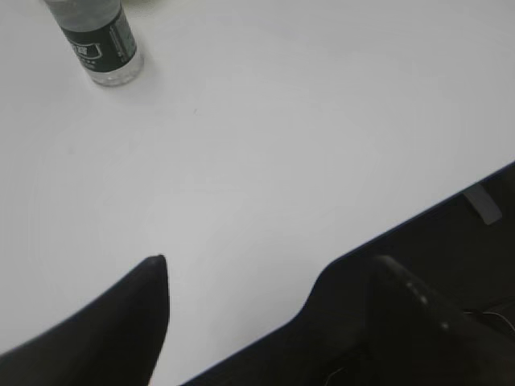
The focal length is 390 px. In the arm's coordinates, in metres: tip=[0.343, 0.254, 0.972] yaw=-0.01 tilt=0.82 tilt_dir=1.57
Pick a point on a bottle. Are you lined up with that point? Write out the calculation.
Bottle: at (95, 27)
Going straight down, the gripper lands at: (262, 342)
Gap right in the image: about -0.145 m
Gap up in the image: about 0.244 m
Image right, in the arm's axes = (cos(yaw), sin(yaw)) = (cos(-0.01), sin(-0.01)) = (1.000, -0.010)
Image up, in the arm's axes = (-sin(yaw), cos(yaw)) = (0.010, 1.000)
Move = gap right * image right + gap up * image up = -0.145 * (1.000, -0.010) + 0.244 * (0.010, 1.000) = (-0.143, 0.245) m
New position = tip + move = (0.343, 0.254) + (-0.143, 0.245) = (0.200, 0.499) m
Length of the move = sqrt((-0.143)^2 + 0.245^2) = 0.284 m
Lined up (within 0.02 m)? 0.284 >= 0.02, so no
